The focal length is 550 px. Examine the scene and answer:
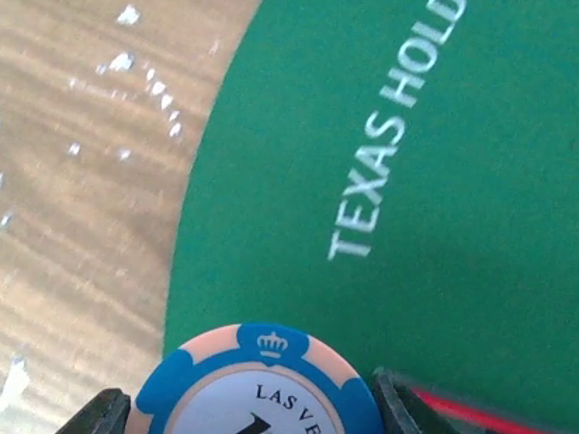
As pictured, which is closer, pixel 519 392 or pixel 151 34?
pixel 519 392

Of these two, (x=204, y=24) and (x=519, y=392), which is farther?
(x=204, y=24)

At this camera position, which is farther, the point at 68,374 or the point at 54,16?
the point at 54,16

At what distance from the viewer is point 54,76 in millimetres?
161

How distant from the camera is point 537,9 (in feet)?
0.539

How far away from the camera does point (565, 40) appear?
0.163 meters

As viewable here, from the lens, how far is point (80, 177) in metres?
0.155

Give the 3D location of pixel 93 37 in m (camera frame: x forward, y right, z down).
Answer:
(0.164, -0.060, -0.055)

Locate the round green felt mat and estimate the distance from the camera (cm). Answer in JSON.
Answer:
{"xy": [474, 145], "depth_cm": 15.6}

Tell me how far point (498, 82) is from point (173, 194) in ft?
0.318

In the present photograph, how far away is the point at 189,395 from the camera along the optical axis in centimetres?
8.1

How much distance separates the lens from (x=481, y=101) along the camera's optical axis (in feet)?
0.521

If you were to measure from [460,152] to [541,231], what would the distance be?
1.18 inches

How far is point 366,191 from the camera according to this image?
15.3 centimetres

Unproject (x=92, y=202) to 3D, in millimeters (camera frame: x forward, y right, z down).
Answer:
(154, -57, -4)

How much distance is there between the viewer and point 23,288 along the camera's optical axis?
149 mm

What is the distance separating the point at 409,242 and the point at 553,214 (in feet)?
0.129

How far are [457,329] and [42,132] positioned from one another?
129 mm
